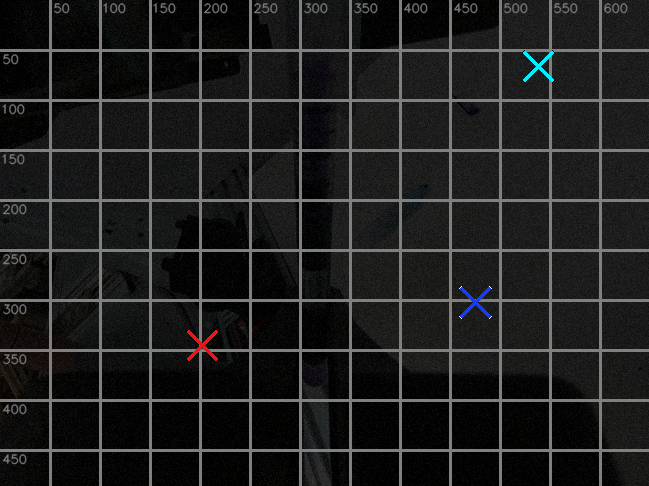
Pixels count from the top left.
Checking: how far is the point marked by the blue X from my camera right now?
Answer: The distance between the lens and the point marked by the blue X is 36.2 cm.
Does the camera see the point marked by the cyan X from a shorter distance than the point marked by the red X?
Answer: Yes
